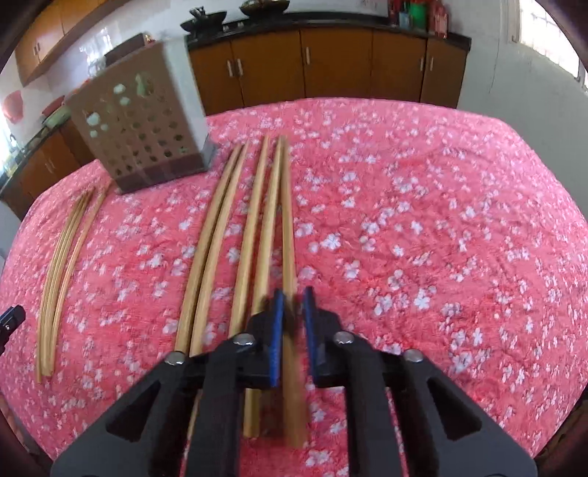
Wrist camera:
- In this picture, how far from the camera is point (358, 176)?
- 190 mm
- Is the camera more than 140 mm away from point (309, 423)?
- no
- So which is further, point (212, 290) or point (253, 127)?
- point (253, 127)
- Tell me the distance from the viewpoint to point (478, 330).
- 99 mm
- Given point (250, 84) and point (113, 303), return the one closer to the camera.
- point (113, 303)
